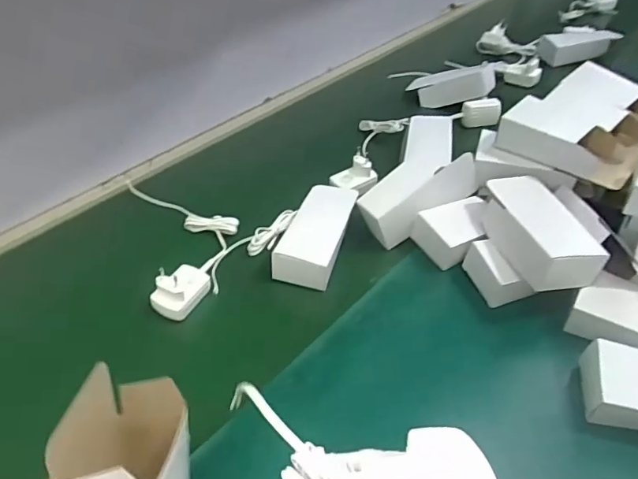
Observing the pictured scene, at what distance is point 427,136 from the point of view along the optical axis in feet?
2.385

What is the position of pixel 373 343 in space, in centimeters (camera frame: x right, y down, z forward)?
(5.5, 10.6, 50.1)

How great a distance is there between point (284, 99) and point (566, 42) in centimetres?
60.6

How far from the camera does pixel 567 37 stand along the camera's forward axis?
1.042 metres

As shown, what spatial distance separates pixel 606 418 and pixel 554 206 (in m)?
0.223

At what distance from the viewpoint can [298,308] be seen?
0.565 m

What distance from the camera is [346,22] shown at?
3.409ft

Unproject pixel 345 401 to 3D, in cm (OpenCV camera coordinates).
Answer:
(2.5, 15.3, 46.7)

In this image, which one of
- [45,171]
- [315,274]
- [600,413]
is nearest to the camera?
[600,413]

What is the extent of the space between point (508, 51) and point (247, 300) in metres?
0.826

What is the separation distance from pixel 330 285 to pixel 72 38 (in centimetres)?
52.3

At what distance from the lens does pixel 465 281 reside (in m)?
0.564

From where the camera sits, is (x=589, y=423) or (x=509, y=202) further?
(x=509, y=202)

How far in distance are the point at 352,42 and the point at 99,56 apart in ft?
1.759

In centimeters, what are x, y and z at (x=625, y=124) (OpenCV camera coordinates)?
(42.2, -15.8, 68.0)

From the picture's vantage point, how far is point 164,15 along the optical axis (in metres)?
0.804

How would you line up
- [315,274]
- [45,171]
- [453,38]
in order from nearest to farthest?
[315,274], [45,171], [453,38]

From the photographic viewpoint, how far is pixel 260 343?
547mm

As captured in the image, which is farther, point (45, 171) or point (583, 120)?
point (45, 171)

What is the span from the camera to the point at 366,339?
1.655 feet

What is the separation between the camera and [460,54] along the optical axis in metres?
1.169

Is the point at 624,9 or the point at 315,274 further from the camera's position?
the point at 624,9

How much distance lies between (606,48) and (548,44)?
11.2 centimetres
